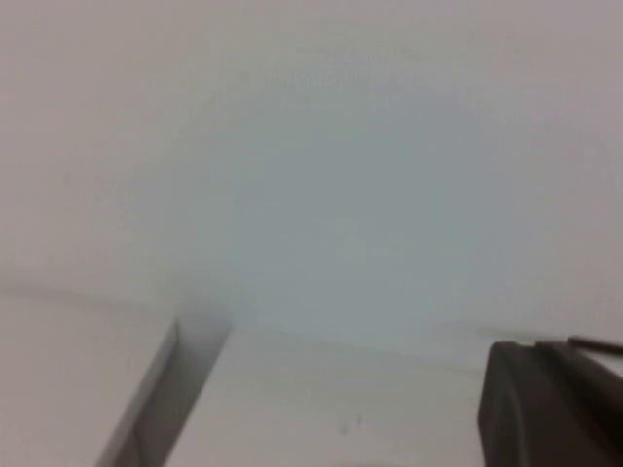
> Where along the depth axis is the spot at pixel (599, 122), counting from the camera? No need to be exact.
45 centimeters
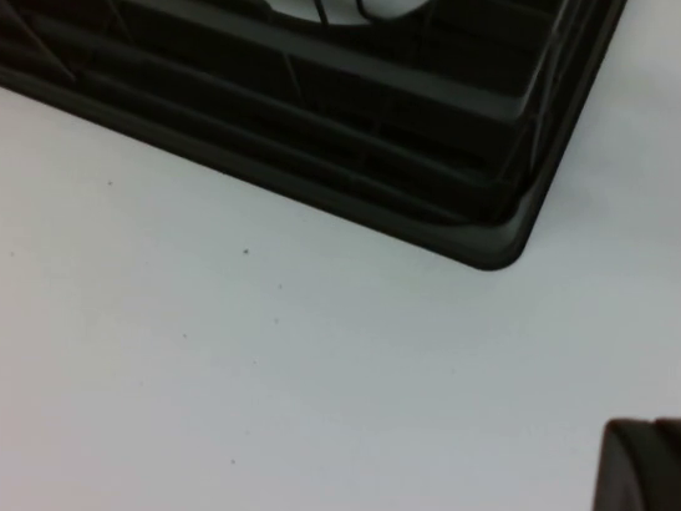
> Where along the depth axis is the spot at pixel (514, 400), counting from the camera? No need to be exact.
33 centimeters
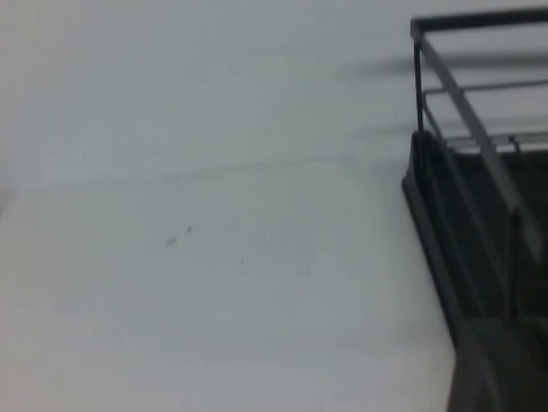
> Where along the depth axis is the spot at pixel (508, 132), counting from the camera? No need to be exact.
60 centimeters
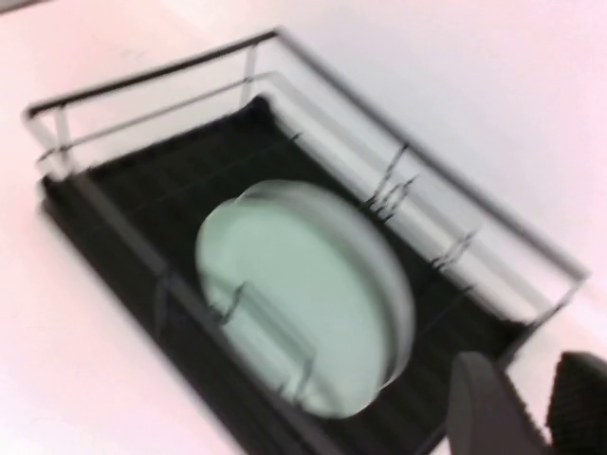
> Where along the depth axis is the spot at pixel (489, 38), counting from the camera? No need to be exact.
49 centimeters
